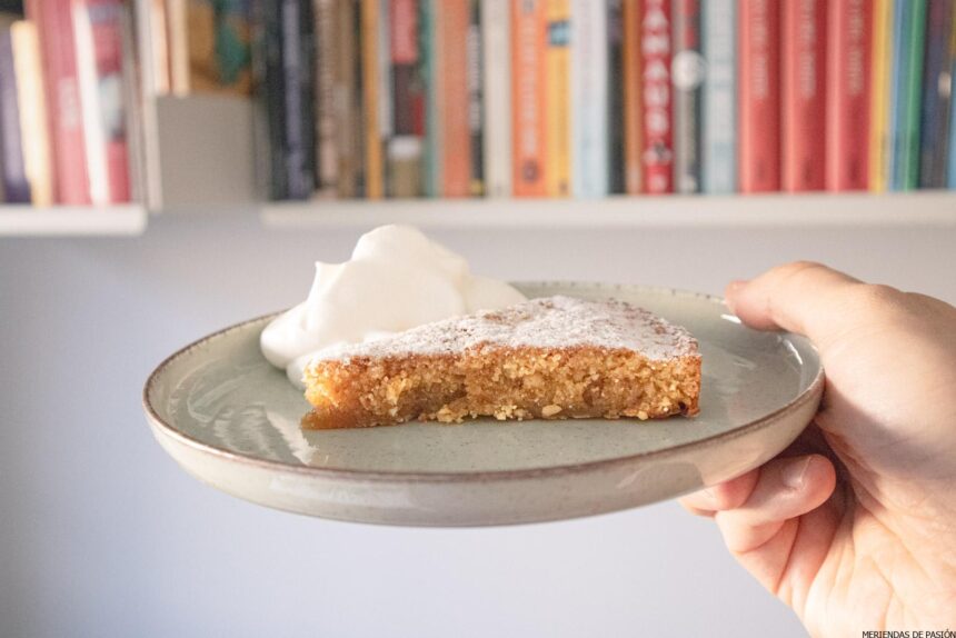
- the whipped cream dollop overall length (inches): 3.3
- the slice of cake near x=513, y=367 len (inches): 4.7
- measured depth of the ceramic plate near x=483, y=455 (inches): 15.4
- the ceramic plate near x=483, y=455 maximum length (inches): 7.2
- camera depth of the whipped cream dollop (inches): 18.5
